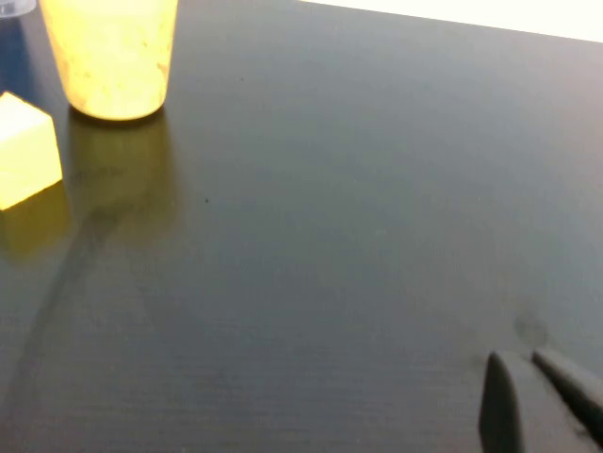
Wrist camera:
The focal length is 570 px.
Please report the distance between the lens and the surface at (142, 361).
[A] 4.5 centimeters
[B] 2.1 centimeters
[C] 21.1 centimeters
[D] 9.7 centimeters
[C]

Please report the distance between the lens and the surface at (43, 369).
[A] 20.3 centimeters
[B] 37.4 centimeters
[A]

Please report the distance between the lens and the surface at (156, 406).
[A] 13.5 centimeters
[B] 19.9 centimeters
[B]

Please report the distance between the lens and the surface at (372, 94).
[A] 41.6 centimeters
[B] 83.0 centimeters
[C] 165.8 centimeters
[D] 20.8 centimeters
[A]

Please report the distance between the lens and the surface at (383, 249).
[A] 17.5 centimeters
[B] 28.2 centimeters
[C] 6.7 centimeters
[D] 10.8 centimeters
[B]

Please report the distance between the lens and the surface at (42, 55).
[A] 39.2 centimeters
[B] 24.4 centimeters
[A]

